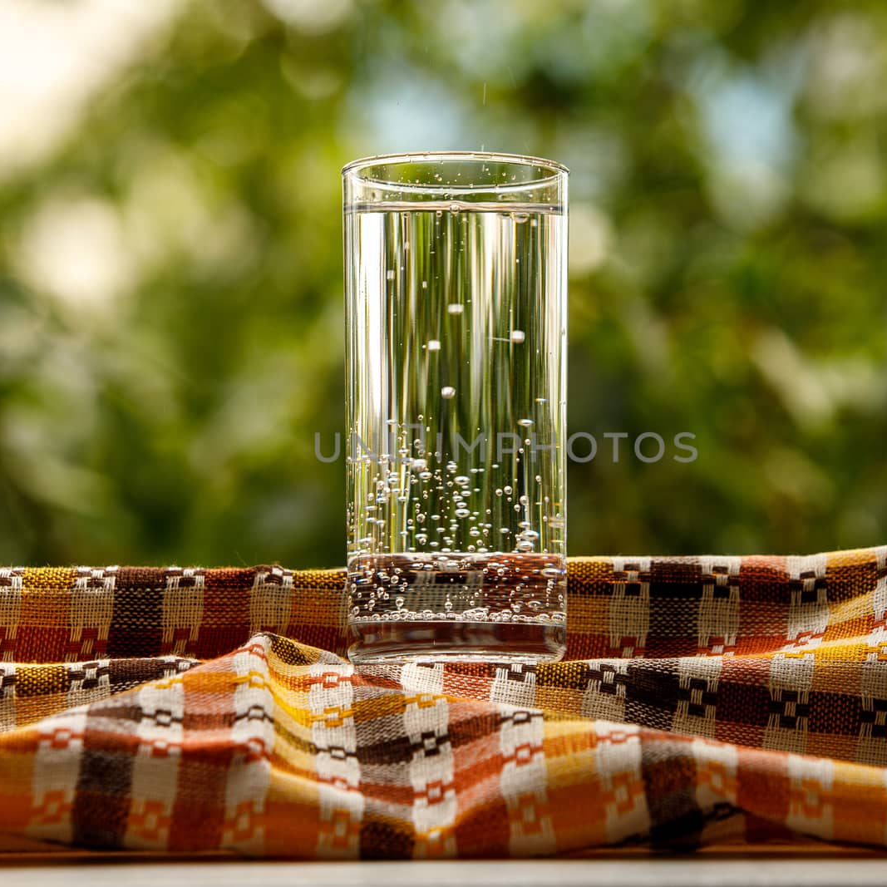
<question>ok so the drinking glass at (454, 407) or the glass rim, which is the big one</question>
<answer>the drinking glass</answer>
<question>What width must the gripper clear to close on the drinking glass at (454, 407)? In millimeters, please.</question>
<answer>approx. 62 millimetres</answer>
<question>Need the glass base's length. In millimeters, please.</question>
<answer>approx. 59 millimetres</answer>
